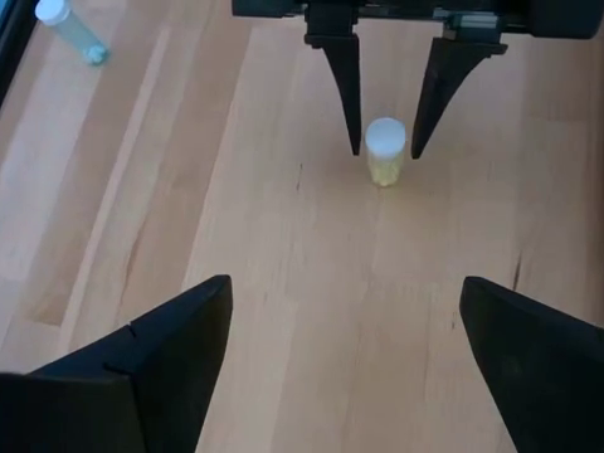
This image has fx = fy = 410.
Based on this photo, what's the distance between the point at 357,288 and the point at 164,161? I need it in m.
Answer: 0.198 m
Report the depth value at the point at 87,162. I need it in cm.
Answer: 36.7 cm
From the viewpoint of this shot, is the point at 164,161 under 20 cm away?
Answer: no
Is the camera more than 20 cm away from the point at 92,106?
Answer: yes
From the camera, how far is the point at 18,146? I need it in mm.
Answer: 386 mm
